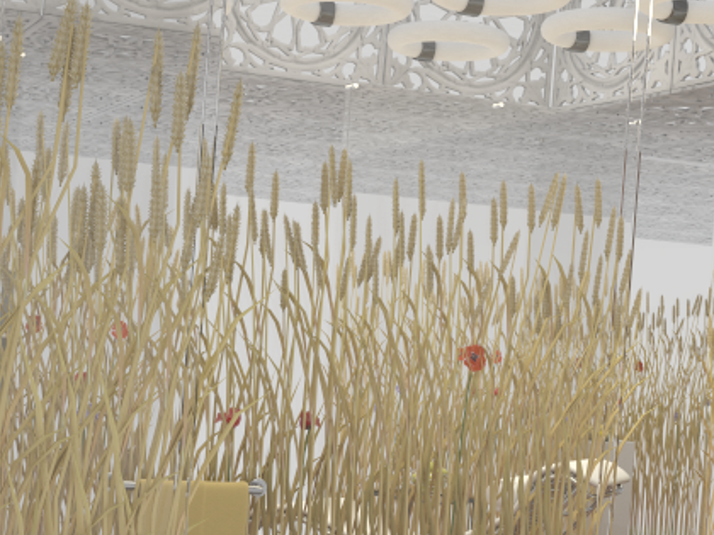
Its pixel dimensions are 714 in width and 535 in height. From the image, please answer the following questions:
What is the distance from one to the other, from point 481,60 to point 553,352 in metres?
0.80

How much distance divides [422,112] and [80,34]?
1.78 meters

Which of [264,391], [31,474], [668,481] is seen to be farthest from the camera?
[668,481]

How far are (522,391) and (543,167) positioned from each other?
0.60 metres

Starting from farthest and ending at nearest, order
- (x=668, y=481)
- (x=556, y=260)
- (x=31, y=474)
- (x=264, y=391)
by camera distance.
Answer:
(x=668, y=481) → (x=556, y=260) → (x=264, y=391) → (x=31, y=474)

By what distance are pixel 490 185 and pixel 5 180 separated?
2.02 metres

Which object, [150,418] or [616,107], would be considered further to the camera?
[616,107]

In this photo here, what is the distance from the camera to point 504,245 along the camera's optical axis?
4.10 meters

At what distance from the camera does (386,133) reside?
3.96m

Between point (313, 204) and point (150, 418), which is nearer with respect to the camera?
point (150, 418)

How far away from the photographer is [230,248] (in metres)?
2.49

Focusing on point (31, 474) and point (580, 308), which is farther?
point (580, 308)

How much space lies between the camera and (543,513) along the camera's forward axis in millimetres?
4147

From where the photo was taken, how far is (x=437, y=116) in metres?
4.02

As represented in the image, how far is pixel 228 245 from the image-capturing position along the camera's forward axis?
8.16 feet

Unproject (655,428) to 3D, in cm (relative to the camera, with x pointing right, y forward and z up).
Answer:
(198, 1042, -109)

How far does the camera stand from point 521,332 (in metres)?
4.12

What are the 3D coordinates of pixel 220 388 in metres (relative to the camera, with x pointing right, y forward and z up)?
(-0.34, 3.74, -0.30)

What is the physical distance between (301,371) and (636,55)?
131 centimetres

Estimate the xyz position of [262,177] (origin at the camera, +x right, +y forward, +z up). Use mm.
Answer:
(-237, 3802, 226)

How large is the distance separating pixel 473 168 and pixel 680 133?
676 cm

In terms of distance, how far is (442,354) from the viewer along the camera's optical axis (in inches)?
158

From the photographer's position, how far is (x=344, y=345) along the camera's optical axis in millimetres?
3895
